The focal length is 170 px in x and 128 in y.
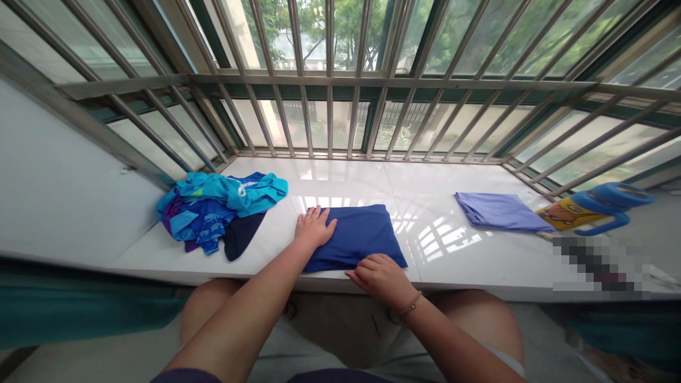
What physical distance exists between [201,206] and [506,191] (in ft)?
4.107

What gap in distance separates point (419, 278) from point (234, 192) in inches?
24.07

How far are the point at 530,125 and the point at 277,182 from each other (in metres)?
1.149

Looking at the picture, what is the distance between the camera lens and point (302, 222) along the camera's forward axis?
1.741 ft

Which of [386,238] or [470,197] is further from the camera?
[470,197]

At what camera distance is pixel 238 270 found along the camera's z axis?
0.441m

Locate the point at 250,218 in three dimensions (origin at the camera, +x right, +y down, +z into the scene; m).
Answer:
(-0.284, 0.142, 0.553)

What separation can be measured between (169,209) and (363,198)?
3.618 ft

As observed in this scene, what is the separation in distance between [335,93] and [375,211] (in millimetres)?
632

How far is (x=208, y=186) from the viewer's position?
0.532 m

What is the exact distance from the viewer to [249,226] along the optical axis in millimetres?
535

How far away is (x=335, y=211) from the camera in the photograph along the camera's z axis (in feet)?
1.886

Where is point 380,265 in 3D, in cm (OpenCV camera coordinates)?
(9.9, 23.2, 36.4)

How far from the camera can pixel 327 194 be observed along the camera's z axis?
1.265 meters

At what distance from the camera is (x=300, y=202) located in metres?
1.338

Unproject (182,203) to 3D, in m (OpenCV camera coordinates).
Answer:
(-0.493, 0.074, 0.531)

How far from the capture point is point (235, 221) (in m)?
0.537

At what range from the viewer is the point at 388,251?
17.56 inches

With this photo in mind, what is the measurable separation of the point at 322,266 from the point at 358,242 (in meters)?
0.124
